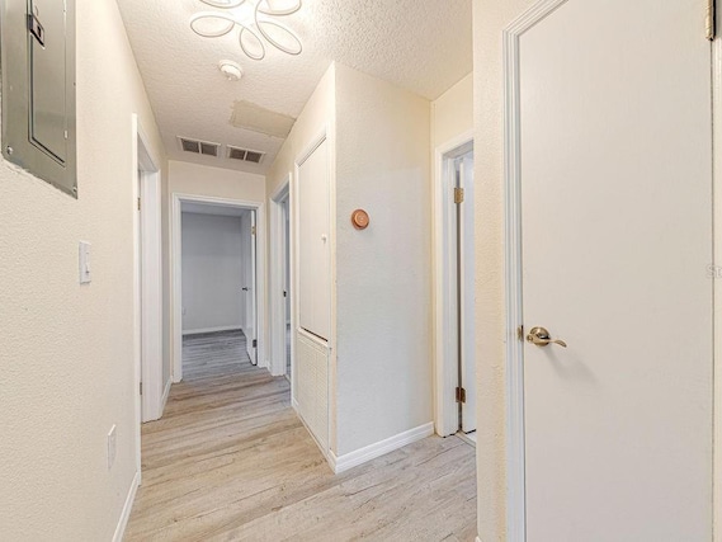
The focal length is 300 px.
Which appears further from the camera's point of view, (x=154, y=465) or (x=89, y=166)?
(x=154, y=465)

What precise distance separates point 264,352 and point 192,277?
3.01 m

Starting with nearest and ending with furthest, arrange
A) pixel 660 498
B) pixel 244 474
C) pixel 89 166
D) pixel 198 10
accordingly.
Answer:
pixel 660 498
pixel 89 166
pixel 198 10
pixel 244 474

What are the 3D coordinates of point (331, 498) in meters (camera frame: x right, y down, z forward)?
(-0.14, 1.17, 1.54)

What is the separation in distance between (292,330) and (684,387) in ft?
7.68

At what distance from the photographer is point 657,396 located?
2.32ft

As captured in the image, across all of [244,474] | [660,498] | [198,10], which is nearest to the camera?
[660,498]

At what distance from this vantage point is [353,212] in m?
1.77

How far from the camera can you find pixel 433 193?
2.04 m

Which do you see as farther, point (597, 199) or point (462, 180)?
point (462, 180)

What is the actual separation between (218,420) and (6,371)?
2020mm

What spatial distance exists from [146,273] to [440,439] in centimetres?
255

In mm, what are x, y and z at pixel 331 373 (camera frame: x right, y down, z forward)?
(-168, 619, 1798)

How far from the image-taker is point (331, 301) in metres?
1.79

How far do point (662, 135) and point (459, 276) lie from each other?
4.68ft

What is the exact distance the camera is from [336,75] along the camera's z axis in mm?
1723

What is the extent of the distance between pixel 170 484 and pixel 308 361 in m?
0.99

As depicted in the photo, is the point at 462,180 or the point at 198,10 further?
the point at 462,180

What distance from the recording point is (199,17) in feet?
4.44

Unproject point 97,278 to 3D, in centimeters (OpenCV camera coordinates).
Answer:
(-97, 3, 115)

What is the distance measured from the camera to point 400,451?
6.20ft

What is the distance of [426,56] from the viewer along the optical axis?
165cm

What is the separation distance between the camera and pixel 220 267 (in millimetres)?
5855
